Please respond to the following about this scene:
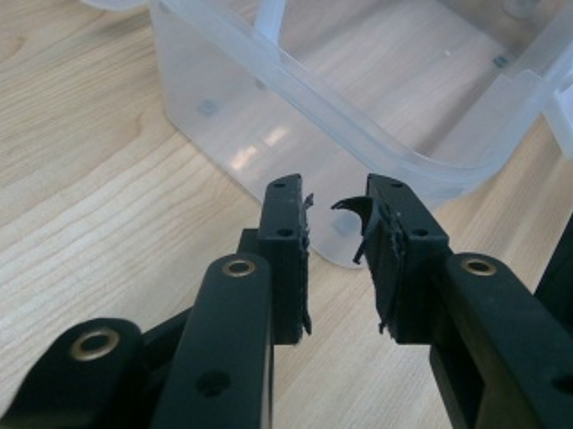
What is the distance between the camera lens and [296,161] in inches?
7.64

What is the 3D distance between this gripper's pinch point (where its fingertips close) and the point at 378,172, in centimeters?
4.0

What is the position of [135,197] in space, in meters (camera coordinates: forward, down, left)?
(0.222, -0.009, 0.084)

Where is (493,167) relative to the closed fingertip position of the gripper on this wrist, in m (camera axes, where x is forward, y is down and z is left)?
(0.032, -0.013, -0.066)

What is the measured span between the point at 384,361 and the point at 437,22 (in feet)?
1.066

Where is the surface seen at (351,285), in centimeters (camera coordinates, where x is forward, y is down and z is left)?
(21.9, 4.0, -3.7)

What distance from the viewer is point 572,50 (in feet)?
0.645

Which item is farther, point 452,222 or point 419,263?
point 452,222

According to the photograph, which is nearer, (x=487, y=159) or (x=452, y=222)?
(x=487, y=159)

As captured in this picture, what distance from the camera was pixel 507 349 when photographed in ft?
0.175

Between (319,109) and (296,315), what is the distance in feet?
0.275

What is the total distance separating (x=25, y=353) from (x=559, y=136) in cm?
28.9

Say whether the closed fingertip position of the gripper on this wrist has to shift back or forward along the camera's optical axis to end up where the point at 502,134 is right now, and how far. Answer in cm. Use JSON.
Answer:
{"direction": "forward", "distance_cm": 4.8}

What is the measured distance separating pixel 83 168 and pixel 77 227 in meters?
0.037

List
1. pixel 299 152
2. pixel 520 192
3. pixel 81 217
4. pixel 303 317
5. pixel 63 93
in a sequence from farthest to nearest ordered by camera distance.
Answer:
pixel 520 192 → pixel 63 93 → pixel 81 217 → pixel 299 152 → pixel 303 317

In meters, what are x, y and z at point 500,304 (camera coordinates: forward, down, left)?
(0.062, 0.015, -0.036)

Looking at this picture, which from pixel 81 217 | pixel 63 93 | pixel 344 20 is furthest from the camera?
pixel 344 20

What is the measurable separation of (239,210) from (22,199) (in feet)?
0.370

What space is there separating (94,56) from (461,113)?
27.4 centimetres

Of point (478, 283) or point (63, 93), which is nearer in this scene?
point (478, 283)

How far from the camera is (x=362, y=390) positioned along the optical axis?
19.2 cm

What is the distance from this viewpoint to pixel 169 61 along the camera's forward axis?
0.210 m

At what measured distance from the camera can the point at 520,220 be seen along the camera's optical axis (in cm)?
26.5

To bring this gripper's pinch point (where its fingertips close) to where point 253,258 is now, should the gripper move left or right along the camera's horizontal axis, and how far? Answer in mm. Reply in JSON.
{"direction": "left", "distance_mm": 17}

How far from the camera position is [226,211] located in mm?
227

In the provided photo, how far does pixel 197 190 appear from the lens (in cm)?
23.0

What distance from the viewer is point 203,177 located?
23.6 cm
